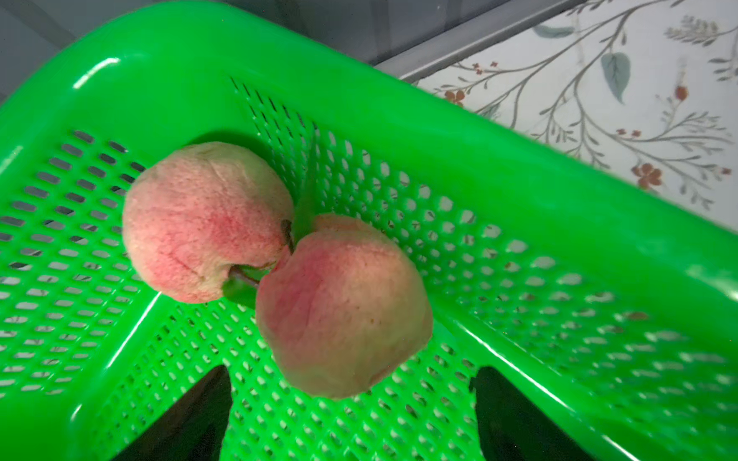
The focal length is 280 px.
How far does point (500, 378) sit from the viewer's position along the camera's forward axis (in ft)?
0.28

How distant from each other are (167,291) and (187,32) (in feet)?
0.31

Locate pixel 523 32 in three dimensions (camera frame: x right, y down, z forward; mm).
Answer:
(106, -128, 195)

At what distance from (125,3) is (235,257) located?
130 millimetres

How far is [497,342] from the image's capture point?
5.25 inches

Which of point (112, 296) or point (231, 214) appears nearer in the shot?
point (231, 214)

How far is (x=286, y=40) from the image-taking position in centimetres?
9.0

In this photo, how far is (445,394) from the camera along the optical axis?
0.13m

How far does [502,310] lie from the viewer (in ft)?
0.38

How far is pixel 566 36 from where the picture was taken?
18.1 cm

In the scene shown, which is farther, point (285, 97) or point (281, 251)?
point (281, 251)

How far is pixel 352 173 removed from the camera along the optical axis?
0.333 ft

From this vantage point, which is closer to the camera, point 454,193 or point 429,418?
point 454,193

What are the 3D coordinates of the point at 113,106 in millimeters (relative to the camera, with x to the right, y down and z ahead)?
(-106, -48, 110)

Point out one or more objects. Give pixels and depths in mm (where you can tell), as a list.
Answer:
- green perforated plastic basket (531,183): 72 mm
- round pink peach (342,305)

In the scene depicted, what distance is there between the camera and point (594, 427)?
0.402 ft

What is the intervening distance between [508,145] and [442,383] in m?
0.11

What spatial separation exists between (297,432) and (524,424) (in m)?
0.11
